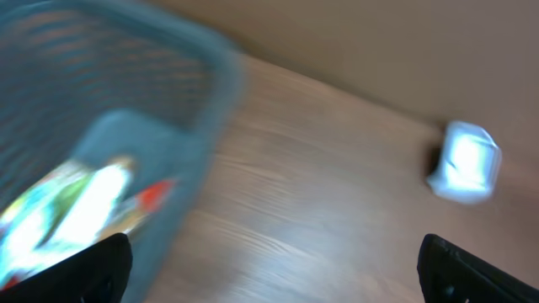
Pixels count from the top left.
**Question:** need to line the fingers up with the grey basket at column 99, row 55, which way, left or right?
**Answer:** left

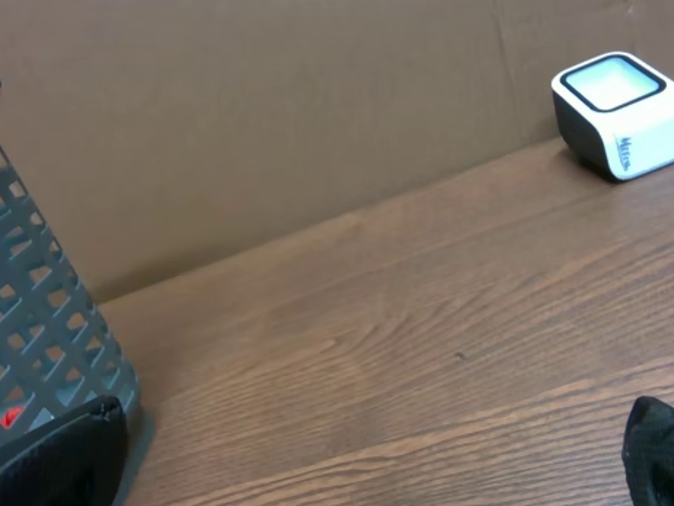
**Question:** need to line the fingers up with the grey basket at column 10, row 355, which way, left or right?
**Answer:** left

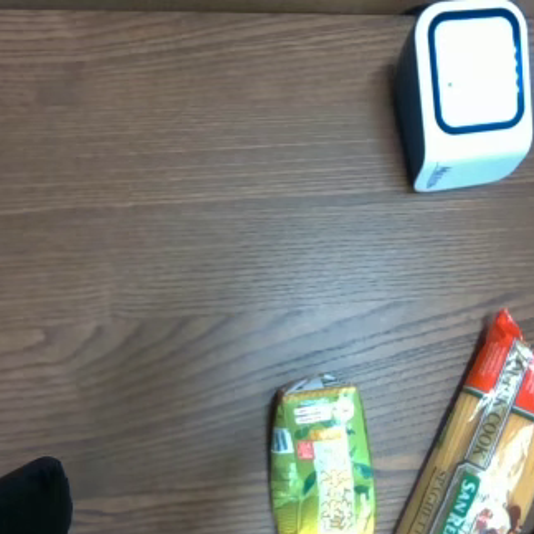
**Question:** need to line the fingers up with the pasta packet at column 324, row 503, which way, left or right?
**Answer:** left

